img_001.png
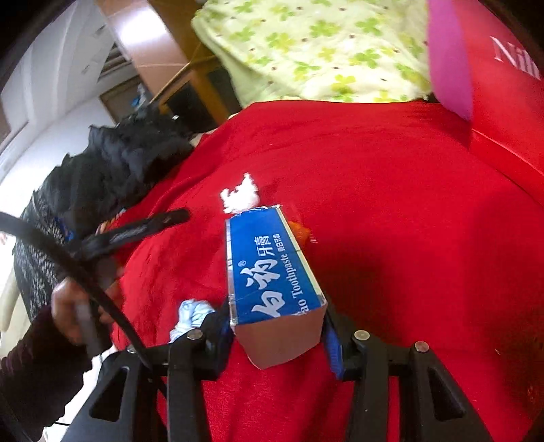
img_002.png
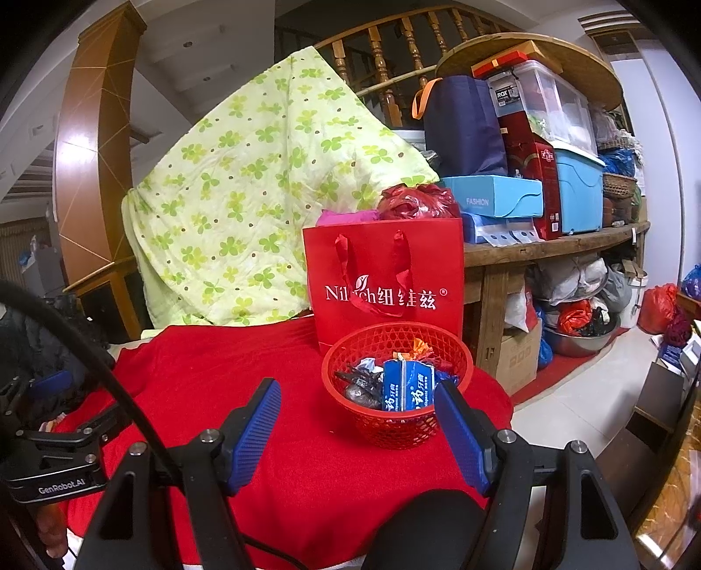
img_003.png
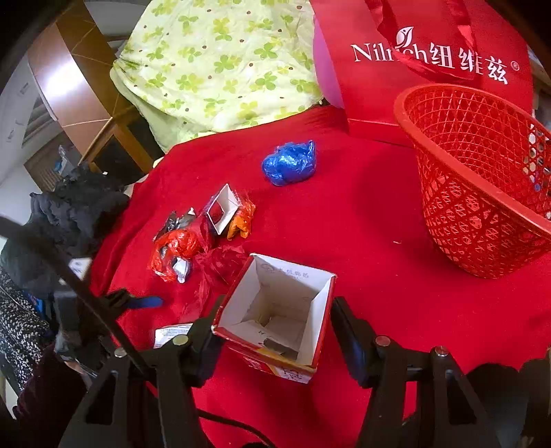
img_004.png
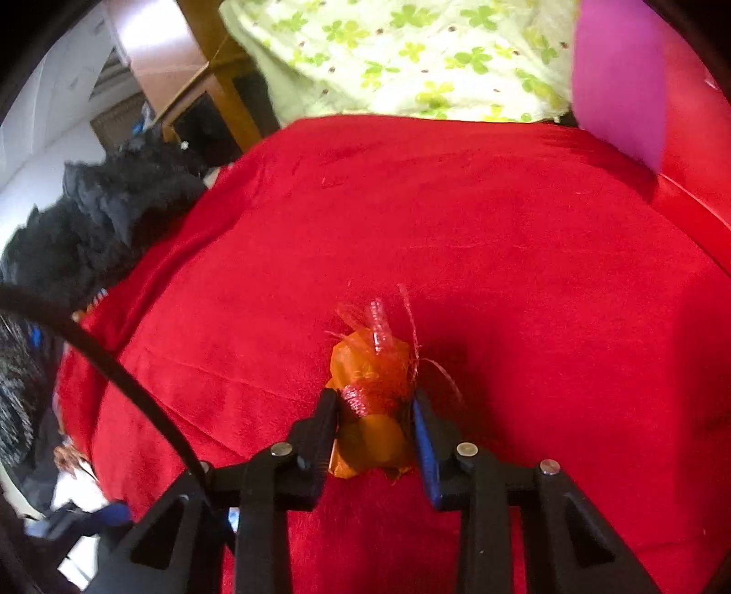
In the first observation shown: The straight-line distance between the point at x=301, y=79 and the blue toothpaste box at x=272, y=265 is 804 millimeters.
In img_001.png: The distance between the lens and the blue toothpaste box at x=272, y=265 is 106 millimeters.
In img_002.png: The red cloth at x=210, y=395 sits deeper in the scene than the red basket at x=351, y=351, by 111 millimeters.
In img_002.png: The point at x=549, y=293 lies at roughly 965 millimeters from the camera.
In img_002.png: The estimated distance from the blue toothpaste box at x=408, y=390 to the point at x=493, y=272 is 464 millimeters.
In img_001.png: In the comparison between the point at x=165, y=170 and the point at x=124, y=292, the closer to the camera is the point at x=124, y=292.
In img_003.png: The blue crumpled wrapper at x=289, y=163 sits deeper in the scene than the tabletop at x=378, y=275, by 112 millimeters.
